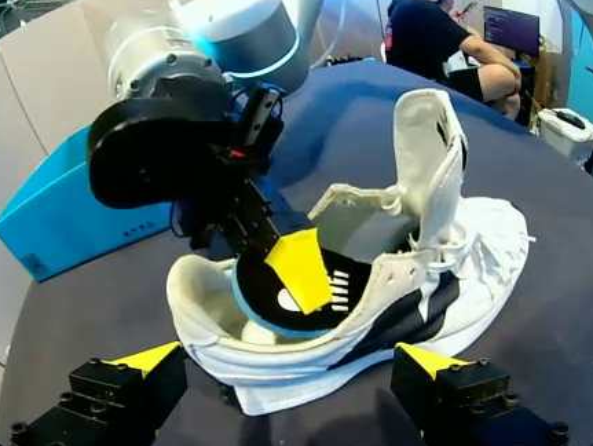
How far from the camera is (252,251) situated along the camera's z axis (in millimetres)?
156

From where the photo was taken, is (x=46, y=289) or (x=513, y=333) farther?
(x=46, y=289)

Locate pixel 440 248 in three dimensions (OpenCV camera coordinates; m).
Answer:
(0.079, 0.013, 0.146)

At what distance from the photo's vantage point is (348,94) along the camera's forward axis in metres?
0.65

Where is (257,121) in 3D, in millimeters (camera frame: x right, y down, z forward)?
(-21, -55, 152)

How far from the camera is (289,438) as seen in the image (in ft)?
0.54

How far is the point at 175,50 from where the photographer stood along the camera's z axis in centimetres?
18.6

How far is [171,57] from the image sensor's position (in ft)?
0.60

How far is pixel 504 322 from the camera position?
0.19 meters

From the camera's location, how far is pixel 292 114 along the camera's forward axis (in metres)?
0.60

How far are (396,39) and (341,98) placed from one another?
84.8 cm

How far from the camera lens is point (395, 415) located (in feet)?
0.53

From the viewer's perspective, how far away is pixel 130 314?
0.28 meters

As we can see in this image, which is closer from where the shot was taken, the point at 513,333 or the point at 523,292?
the point at 513,333

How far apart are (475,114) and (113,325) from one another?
2.251 ft

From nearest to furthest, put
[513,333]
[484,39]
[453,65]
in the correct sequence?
[513,333], [453,65], [484,39]

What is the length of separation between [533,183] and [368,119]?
1.044ft

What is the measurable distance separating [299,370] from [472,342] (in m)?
0.14

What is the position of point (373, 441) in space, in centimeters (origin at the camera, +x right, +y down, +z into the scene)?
(5.3, 14.7, 15.1)

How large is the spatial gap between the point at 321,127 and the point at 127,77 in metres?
0.39

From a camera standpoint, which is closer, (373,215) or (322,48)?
(373,215)

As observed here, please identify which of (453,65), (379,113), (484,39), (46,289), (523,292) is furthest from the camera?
(484,39)

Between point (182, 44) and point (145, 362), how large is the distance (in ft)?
0.76
